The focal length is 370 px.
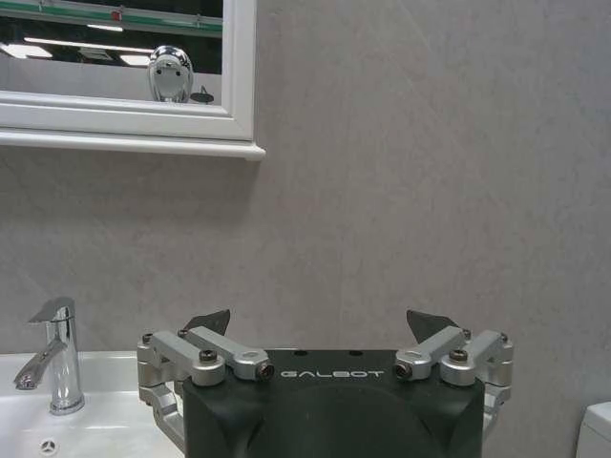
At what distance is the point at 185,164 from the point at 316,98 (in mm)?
256

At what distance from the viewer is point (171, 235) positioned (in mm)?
647

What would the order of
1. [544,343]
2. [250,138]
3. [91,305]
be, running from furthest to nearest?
1. [544,343]
2. [91,305]
3. [250,138]

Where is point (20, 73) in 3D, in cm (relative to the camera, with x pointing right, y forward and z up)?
(-40.5, 52.4, 22.8)

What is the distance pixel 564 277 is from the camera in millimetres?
758

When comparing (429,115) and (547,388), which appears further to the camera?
(547,388)

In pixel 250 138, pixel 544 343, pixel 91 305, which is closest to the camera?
pixel 250 138

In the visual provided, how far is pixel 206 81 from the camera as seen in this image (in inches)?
22.08

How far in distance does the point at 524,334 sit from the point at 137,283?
0.781 metres

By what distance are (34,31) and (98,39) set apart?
0.277 feet

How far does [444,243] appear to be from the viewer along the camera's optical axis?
0.716 meters

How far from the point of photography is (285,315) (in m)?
0.698

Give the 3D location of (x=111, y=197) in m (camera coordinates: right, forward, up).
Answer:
(-0.323, 0.623, 0.059)

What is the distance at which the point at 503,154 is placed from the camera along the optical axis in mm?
703

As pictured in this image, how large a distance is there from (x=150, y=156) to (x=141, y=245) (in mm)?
155

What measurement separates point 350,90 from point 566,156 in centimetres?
45.6

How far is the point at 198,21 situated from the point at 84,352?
0.590 metres

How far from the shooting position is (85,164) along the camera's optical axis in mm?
609

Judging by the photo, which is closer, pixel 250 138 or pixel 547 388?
pixel 250 138

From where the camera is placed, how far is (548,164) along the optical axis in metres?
0.717

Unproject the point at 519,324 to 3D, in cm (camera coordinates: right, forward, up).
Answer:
(46.0, 76.2, -19.7)

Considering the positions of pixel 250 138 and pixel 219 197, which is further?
pixel 219 197

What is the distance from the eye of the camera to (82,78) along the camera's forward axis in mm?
540
